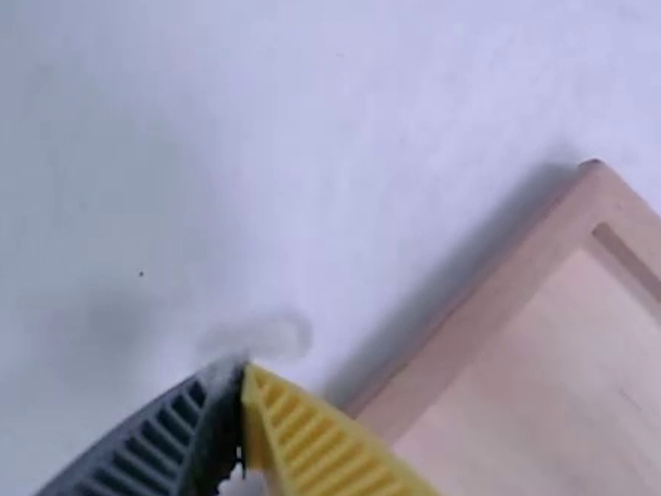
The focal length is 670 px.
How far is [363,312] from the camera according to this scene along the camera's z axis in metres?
0.147

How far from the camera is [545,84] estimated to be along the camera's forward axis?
0.508 feet

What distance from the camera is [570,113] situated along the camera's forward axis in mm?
155

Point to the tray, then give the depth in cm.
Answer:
(472, 312), 15.0 cm

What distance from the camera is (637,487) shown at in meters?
0.155

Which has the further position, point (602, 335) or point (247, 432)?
point (602, 335)

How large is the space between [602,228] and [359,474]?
0.089 m

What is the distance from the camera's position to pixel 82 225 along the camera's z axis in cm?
13.8

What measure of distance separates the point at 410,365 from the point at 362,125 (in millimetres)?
53

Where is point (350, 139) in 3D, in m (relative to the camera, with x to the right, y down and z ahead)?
(0.004, -0.024, 0.147)

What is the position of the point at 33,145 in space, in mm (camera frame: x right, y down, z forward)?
(-62, -21, 137)

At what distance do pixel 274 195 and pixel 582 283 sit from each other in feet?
0.234

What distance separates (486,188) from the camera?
15.2 cm

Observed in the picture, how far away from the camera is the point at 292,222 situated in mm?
145

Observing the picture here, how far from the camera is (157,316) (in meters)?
0.139

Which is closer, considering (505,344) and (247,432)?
(247,432)
